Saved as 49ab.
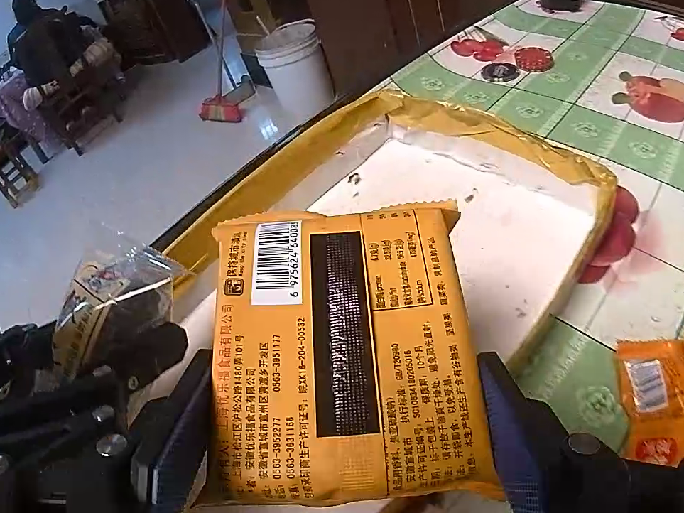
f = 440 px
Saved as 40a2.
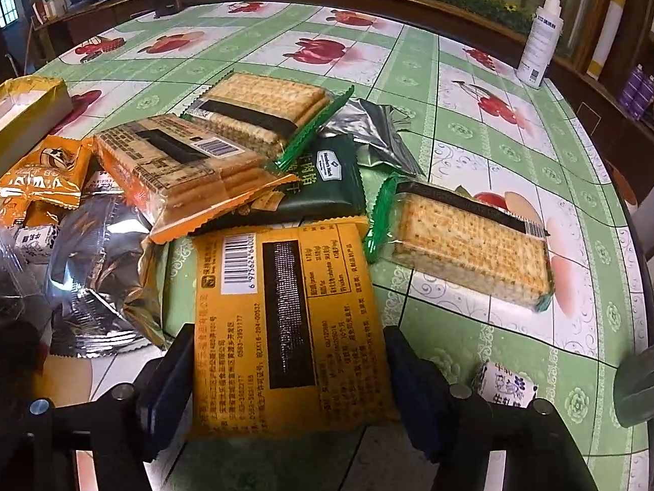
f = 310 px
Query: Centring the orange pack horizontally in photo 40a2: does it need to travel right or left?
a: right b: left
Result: a: right
